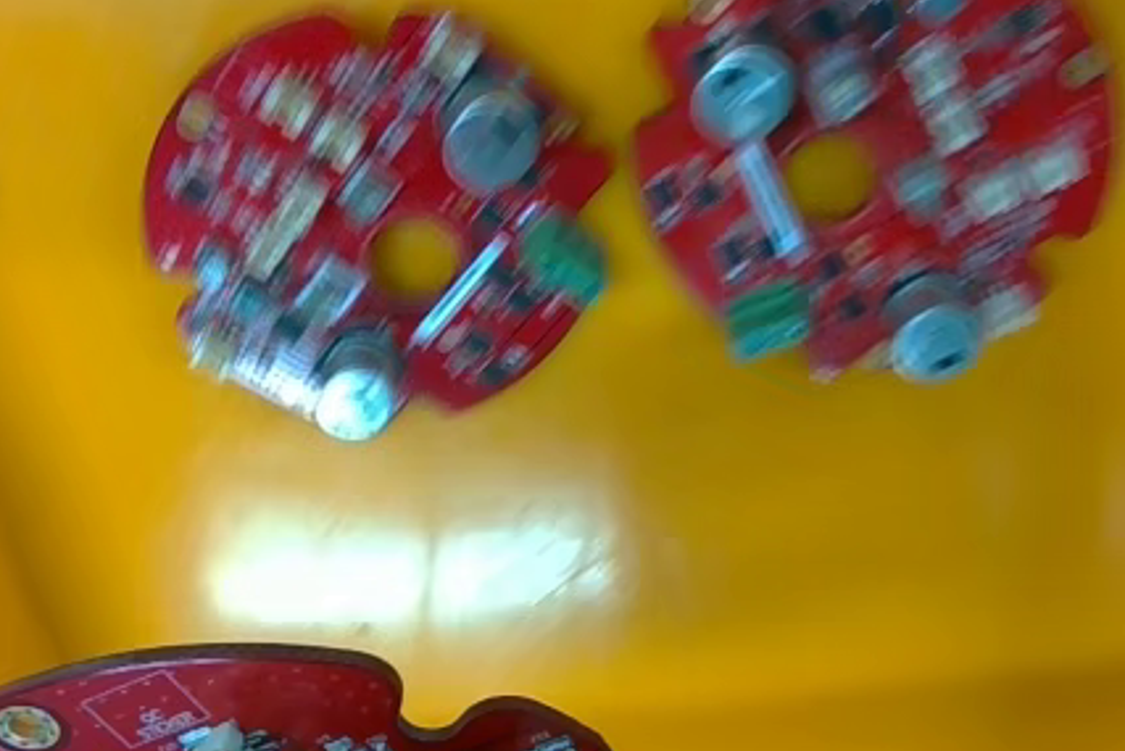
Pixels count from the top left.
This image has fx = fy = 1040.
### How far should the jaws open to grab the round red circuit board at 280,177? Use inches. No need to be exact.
4 inches

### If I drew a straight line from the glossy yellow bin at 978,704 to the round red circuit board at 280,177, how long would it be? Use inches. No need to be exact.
9 inches

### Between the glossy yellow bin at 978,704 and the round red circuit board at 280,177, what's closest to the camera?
The round red circuit board

